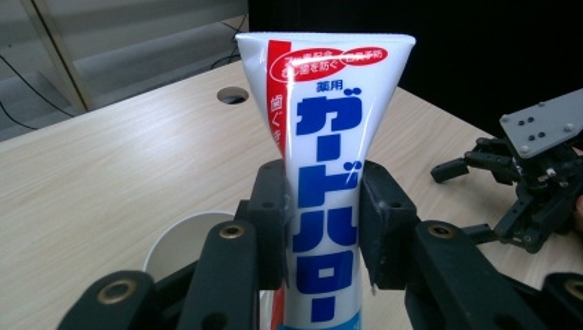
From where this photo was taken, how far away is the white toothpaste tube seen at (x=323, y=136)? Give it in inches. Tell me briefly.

Estimated at 3.5 inches.

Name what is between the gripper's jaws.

A toothpaste tube

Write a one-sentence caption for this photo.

A black robotic gripper holds a white tube with blue Japanese lettering above a light wooden table.

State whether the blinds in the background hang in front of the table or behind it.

Behind it

